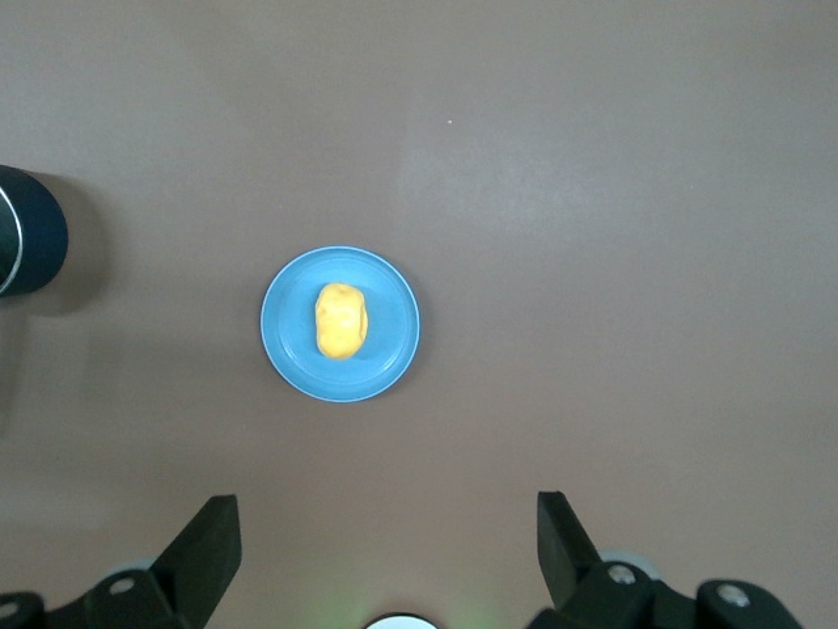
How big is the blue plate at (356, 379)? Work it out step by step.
Real size ~ 20.1 cm
Edges: (261, 324), (419, 324)
Size in the image = 419 - 261 = 158 px
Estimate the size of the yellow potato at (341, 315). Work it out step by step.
Real size ~ 9.3 cm
Edges: (341, 283), (341, 359)
Size in the image = 359 - 283 = 76 px
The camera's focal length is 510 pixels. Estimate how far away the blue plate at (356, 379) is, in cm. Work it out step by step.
Depth = focal length * real size / size in the image = 510 * 20.1 / 158 = 64.9 cm
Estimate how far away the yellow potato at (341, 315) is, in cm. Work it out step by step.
Depth = focal length * real size / size in the image = 510 * 9.3 / 76 = 62.4 cm
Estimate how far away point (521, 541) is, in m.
0.716
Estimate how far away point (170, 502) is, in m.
0.704
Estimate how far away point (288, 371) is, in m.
0.654
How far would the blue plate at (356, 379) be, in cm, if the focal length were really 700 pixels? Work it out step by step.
Depth = focal length * real size / size in the image = 700 * 20.1 / 158 = 89.1 cm
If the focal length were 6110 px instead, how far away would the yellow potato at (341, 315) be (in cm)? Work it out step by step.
Depth = focal length * real size / size in the image = 6110 * 9.3 / 76 = 747.7 cm
